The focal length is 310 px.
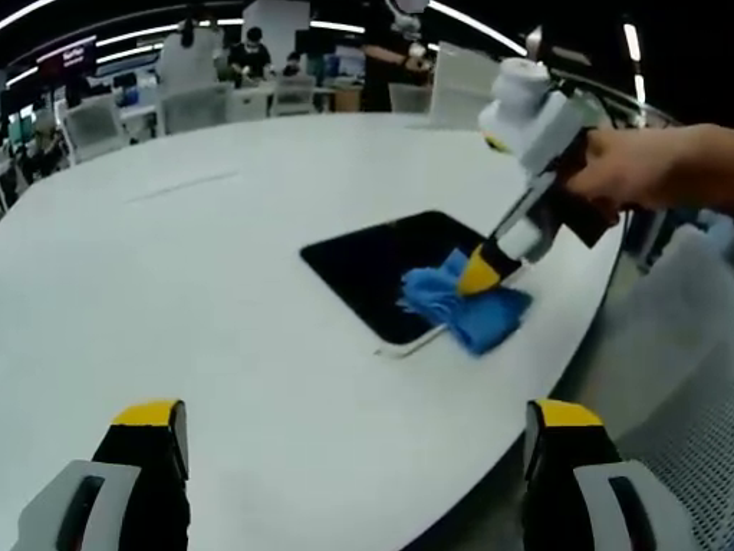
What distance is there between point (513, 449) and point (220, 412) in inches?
8.07

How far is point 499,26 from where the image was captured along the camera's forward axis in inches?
148.47

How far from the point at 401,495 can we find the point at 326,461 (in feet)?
0.163

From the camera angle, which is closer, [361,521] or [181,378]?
[361,521]

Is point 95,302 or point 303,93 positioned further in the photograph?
point 303,93

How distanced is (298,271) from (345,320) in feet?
0.263

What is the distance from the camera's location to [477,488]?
15.1 centimetres

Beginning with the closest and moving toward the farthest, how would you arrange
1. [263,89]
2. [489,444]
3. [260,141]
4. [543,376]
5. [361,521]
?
[361,521], [489,444], [543,376], [260,141], [263,89]

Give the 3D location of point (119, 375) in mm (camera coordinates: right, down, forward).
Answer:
(-190, 80, 170)

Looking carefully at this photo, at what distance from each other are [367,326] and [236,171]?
449 millimetres

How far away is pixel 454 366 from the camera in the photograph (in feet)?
0.741

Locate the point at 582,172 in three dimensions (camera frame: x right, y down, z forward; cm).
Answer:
(15.6, -7.2, 17.0)

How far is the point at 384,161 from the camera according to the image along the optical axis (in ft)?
2.100

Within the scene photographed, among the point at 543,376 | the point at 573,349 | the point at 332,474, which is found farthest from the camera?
the point at 573,349

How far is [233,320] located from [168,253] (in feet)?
0.488

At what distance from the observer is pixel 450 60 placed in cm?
93.4

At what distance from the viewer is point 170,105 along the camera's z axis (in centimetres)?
118.9

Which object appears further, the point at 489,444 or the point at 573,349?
the point at 573,349

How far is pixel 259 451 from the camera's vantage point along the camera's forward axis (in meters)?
0.156

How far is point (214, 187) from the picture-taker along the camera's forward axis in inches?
18.08

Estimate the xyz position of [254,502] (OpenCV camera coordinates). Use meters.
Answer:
(-0.060, 0.129, 0.128)

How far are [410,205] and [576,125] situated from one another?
309 millimetres

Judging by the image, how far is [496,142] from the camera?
0.209 meters
